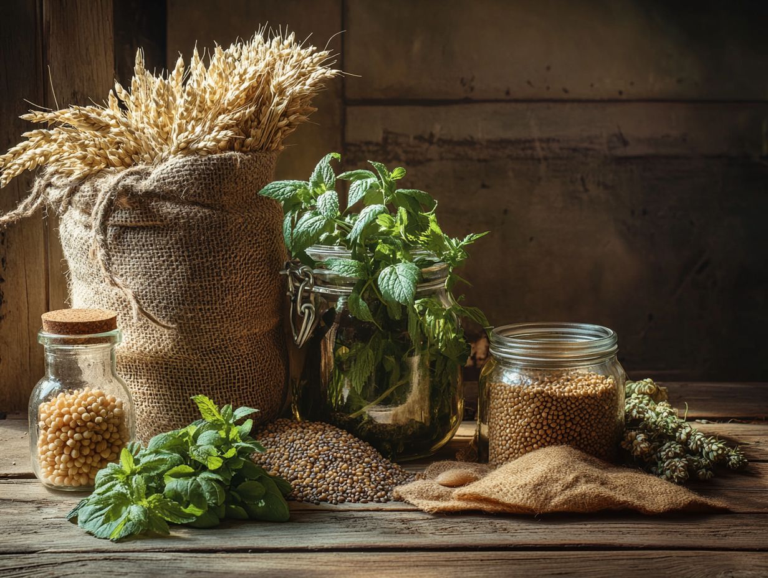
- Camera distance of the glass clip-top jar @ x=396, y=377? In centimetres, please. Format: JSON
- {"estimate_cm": 88.7}
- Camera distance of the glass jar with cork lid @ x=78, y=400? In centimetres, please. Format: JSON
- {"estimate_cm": 84.3}
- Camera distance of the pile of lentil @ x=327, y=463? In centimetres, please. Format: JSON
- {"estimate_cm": 86.4}
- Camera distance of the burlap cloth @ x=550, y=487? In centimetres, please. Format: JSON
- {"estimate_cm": 81.4}
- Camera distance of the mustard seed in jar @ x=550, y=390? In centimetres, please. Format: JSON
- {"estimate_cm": 86.2}
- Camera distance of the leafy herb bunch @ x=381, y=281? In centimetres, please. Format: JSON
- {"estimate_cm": 85.0}
